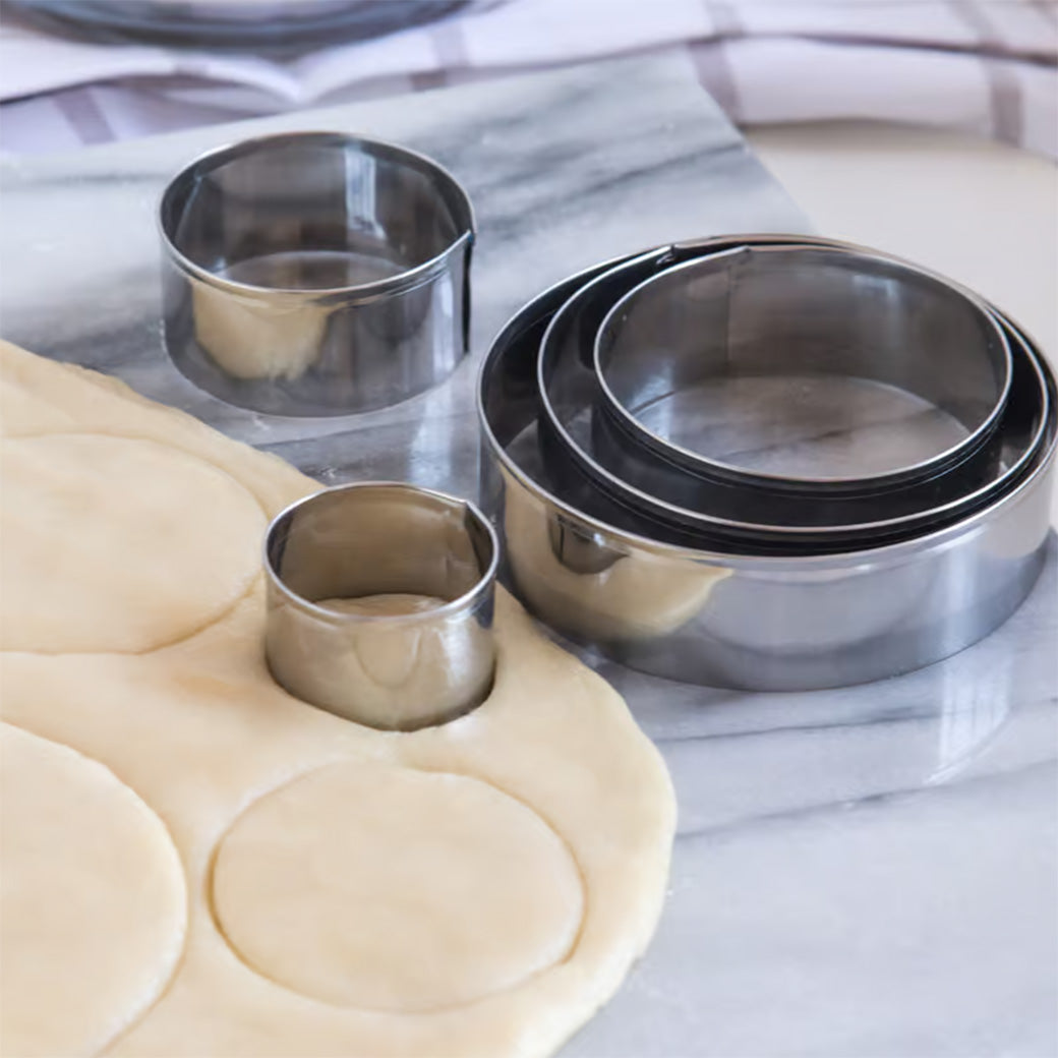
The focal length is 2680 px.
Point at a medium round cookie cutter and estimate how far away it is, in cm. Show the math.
Position in the image: (722, 497)
Endpoints: (540, 388), (968, 510)
Size in the image = √((968 - 540)² + (510 - 388)²) = 445 px
Physical size ≈ 7.2 cm
Depth = focal length · physical size / size in the image = 2680 · 7.2 / 445 = 43.4 cm
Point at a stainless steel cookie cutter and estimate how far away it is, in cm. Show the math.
Position in the image: (749, 588)
Endpoints: (486, 508), (1020, 601)
Size in the image = √((1020 - 486)² + (601 - 508)²) = 542 px
Physical size ≈ 8.4 cm
Depth = focal length · physical size / size in the image = 2680 · 8.4 / 542 = 41.5 cm
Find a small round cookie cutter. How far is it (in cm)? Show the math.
Position in the image: (801, 370)
Endpoints: (594, 358), (1007, 379)
Size in the image = √((1007 - 594)² + (379 - 358)²) = 414 px
Physical size ≈ 7.3 cm
Depth = focal length · physical size / size in the image = 2680 · 7.3 / 414 = 47.3 cm
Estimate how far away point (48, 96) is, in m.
0.582
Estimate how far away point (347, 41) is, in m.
0.598
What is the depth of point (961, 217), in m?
0.572
